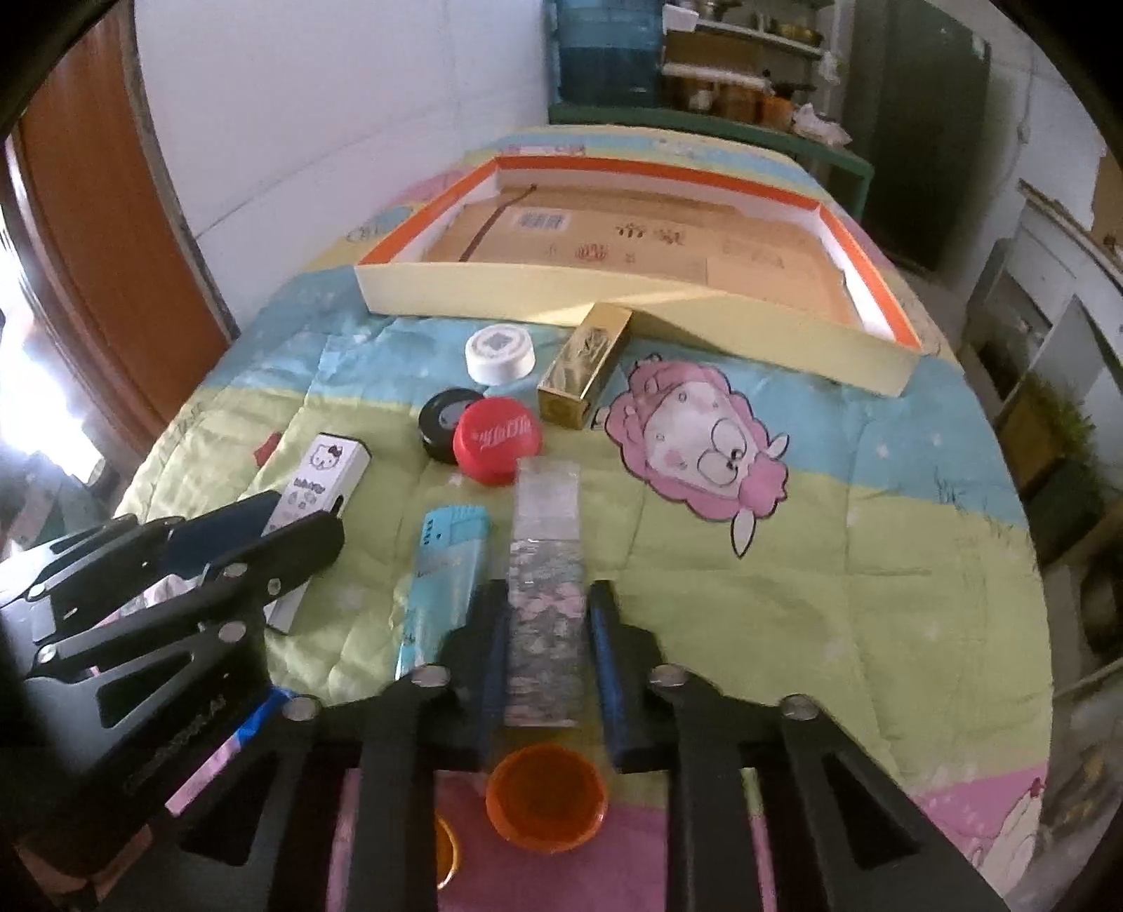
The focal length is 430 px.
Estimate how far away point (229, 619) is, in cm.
7.7
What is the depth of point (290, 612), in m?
0.12
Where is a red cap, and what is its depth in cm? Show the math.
Position in the image: (497, 432)
Edges: (465, 472), (523, 407)
Apparent size = √((523 - 465)² + (472 - 407)²) = 87 px
Real size ≈ 3.0 cm
Depth = focal length × real size / apparent size = 430 × 3.0 / 87 = 14.8 cm
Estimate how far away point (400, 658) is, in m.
0.11
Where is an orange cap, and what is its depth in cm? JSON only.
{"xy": [547, 799], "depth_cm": 9.2}
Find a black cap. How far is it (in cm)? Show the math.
Position in the image: (439, 416)
Edges: (430, 457), (458, 388)
Apparent size = √((458 - 430)² + (457 - 388)²) = 74 px
Real size ≈ 2.9 cm
Depth = focal length × real size / apparent size = 430 × 2.9 / 74 = 16.9 cm
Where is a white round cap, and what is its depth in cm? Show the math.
Position in the image: (497, 353)
Edges: (466, 360), (533, 347)
Apparent size = √((533 - 466)² + (360 - 347)²) = 68 px
Real size ≈ 2.9 cm
Depth = focal length × real size / apparent size = 430 × 2.9 / 68 = 18.3 cm
